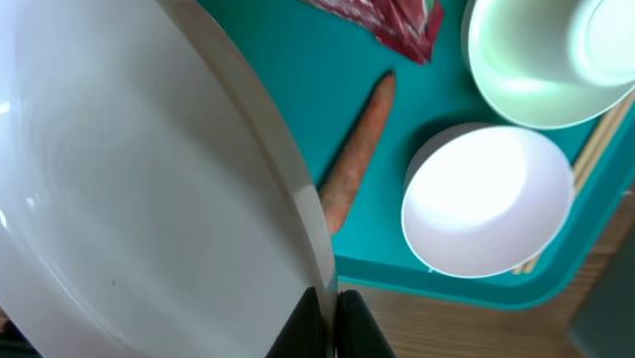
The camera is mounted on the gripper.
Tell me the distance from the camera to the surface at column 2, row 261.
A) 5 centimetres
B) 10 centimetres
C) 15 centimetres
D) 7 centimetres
C
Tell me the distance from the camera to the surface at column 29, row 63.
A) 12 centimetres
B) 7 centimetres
A
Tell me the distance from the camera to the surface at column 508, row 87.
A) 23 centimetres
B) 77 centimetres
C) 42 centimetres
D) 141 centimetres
A
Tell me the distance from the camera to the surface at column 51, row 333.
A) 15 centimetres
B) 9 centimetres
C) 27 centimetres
A
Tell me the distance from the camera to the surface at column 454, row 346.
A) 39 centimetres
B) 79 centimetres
A
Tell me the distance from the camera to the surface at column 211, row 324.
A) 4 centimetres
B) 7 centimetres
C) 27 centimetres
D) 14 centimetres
D
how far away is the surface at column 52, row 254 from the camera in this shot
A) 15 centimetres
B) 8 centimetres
A
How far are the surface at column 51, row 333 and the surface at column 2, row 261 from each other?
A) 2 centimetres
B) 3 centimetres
B
